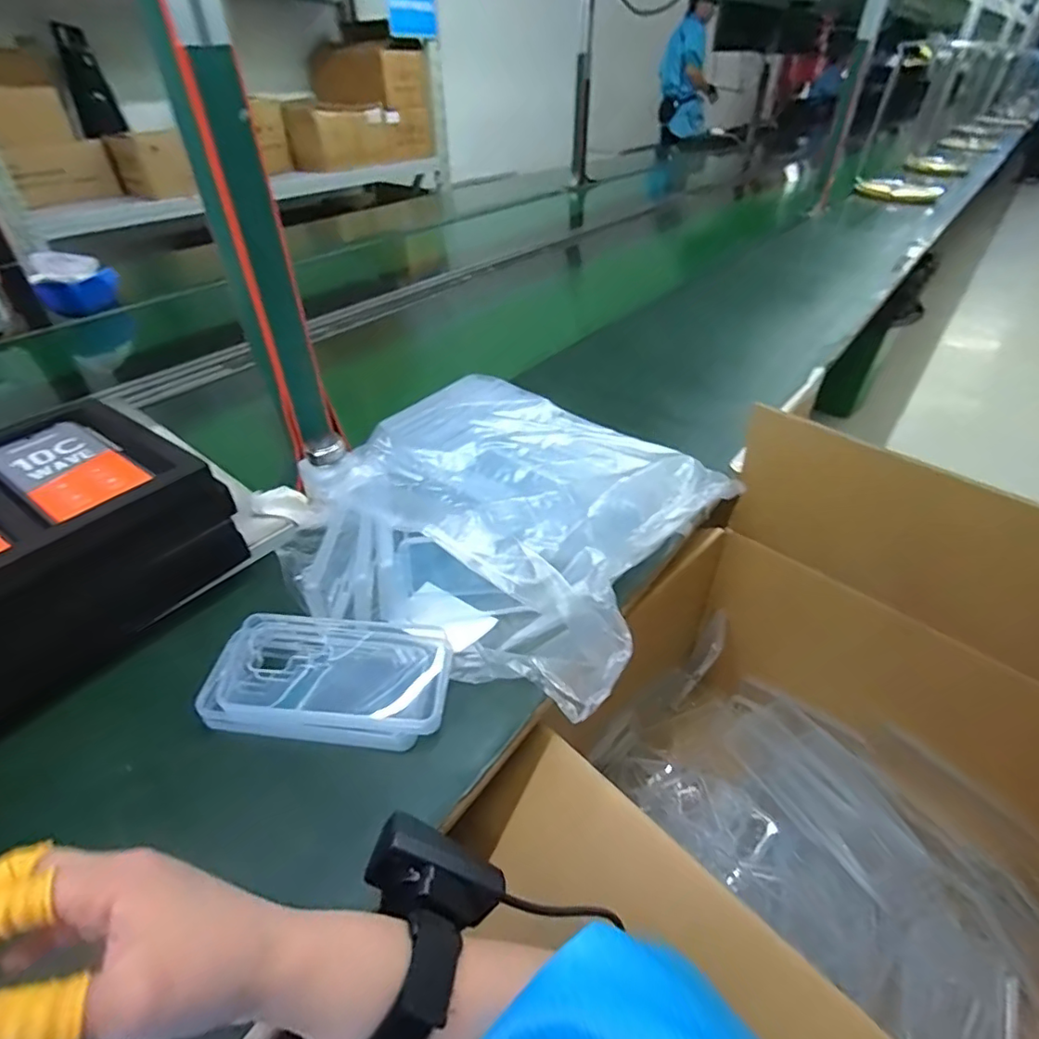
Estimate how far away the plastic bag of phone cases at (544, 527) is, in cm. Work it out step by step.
Opposite edges: (301, 593), (736, 484)
True size: about 46.7 cm
Size in pixels = sqrt((736 - 301)^2 + (593 - 484)^2) = 448 px
Focal length: about 560 px
Distance from the camera = focal length * true size / size in pixels = 560 * 46.7 / 448 = 58.4 cm
